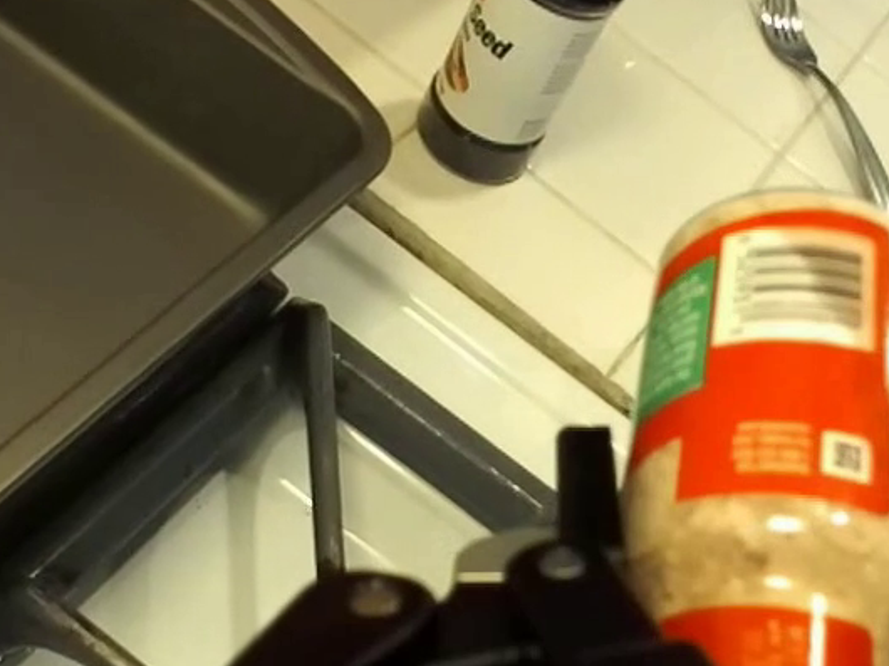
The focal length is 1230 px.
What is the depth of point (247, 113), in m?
0.356
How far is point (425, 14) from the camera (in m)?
0.492
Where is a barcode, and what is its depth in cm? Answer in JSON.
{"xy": [794, 292], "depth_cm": 16.4}
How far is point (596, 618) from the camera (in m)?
0.113
